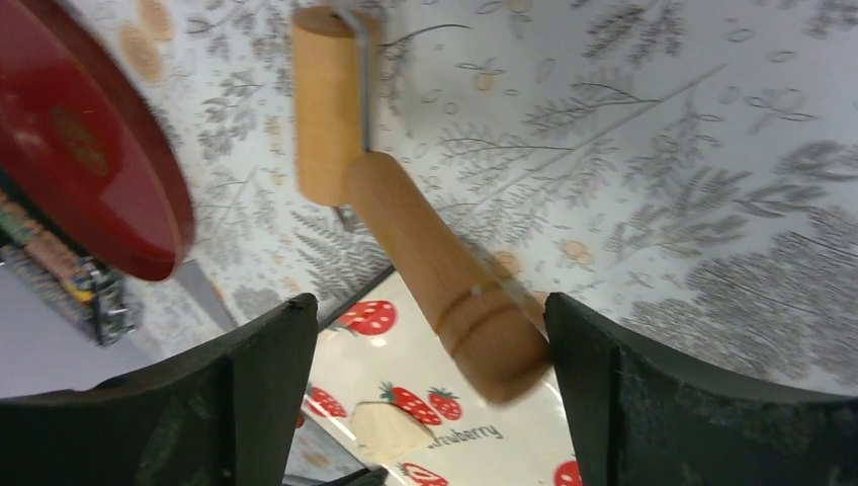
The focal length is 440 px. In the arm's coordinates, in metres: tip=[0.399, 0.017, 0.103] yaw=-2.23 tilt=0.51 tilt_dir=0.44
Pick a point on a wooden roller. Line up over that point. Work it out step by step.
Wooden roller: pixel (496, 344)
Spot straight below the gripper: (439, 289)
Error right in the image ≈ 0.026 m
Error up in the image ≈ -0.004 m
Image right, in the arm's axes = (cos(yaw), sin(yaw)) = (cos(-2.23), sin(-2.23)) = (-0.612, -0.790)
Image up, in the arm's axes = (-sin(yaw), cos(yaw)) = (0.790, -0.612)
Move = error right * image right + error up * image up = 0.026 * (-0.612, -0.790) + (-0.004) * (0.790, -0.612) = (-0.019, -0.018) m
New position = tip + move = (0.399, 0.017) + (-0.019, -0.018) = (0.380, -0.001) m
Distance to move = sqrt((-0.019)^2 + (-0.018)^2) = 0.026 m
Lined up to begin with (within 0.02 m)? 0.026 >= 0.02, so no
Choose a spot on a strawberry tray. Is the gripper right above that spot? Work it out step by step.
Strawberry tray: pixel (382, 361)
Spot straight below the gripper: (439, 289)
Error right in the image ≈ -0.104 m
Error up in the image ≈ -0.208 m
Image right, in the arm's axes = (cos(yaw), sin(yaw)) = (cos(-2.23), sin(-2.23)) = (-0.612, -0.790)
Image up, in the arm's axes = (-sin(yaw), cos(yaw)) = (0.790, -0.612)
Move = error right * image right + error up * image up = -0.104 * (-0.612, -0.790) + (-0.208) * (0.790, -0.612) = (-0.101, 0.209) m
New position = tip + move = (0.399, 0.017) + (-0.101, 0.209) = (0.298, 0.226) m
Distance to move = sqrt((-0.101)^2 + 0.209^2) = 0.232 m
Lined up (within 0.02 m)? 0.232 >= 0.02, so no
